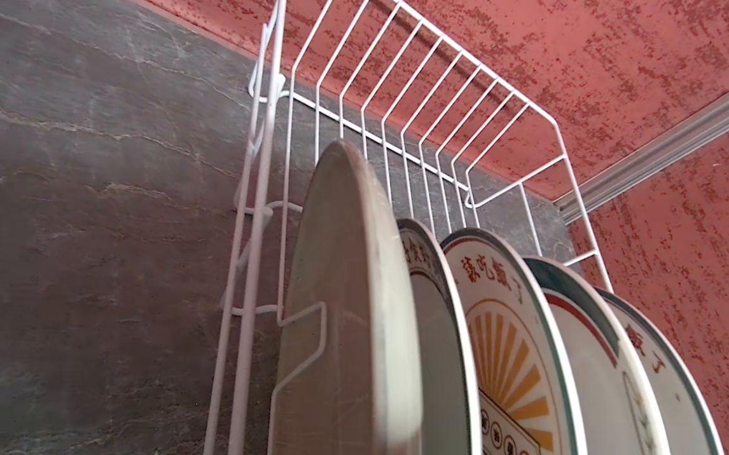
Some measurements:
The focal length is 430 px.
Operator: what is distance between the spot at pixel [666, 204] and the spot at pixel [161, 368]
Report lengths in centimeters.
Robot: 69.7cm
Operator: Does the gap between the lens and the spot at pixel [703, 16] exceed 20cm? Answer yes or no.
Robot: yes
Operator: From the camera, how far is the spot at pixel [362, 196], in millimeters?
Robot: 110mm
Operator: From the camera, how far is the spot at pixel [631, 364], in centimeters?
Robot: 17.4cm
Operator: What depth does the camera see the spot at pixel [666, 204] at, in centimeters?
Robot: 63.1cm
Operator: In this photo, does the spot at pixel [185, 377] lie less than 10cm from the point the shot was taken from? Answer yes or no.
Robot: no
